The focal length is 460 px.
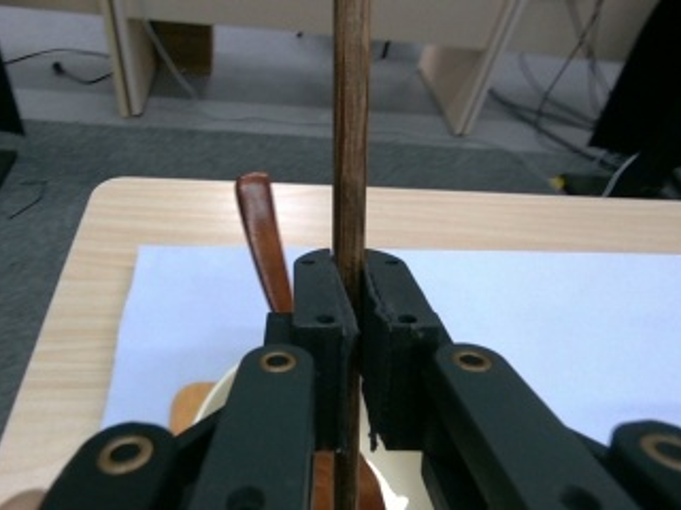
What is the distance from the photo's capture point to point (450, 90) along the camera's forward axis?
184.2cm

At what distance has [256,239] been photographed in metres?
0.197

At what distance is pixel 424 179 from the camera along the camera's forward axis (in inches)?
61.79

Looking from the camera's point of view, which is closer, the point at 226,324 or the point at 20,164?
the point at 226,324

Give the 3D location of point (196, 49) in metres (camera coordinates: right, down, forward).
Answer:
(-0.561, -0.802, 1.759)

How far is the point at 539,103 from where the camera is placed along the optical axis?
2111mm

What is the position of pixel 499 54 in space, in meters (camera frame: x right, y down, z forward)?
(0.526, -0.671, 1.574)

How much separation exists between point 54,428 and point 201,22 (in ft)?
4.616

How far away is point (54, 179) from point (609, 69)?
7.437 ft

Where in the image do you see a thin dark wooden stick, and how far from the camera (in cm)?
(350,128), 9.1 cm

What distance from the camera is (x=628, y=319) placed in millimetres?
342

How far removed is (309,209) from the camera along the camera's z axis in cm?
39.5

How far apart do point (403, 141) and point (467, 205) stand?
1331 mm

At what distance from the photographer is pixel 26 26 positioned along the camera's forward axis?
185.0 cm

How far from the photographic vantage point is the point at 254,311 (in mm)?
292

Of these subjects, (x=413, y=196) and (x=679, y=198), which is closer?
(x=413, y=196)

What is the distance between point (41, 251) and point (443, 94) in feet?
5.087
